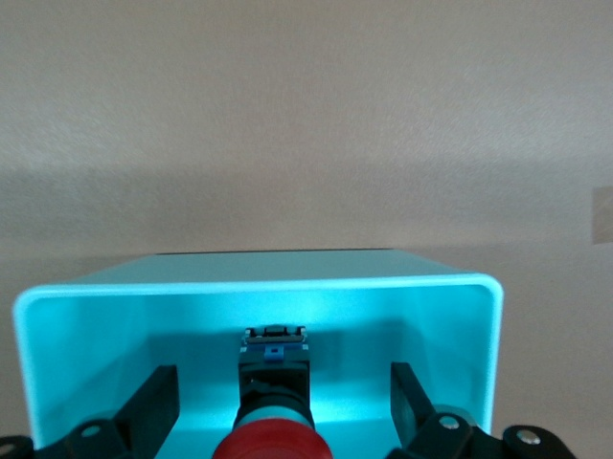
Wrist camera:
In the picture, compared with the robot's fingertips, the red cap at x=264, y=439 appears lower.
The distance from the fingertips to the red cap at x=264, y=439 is 5.8 cm.
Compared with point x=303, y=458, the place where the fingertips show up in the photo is higher.
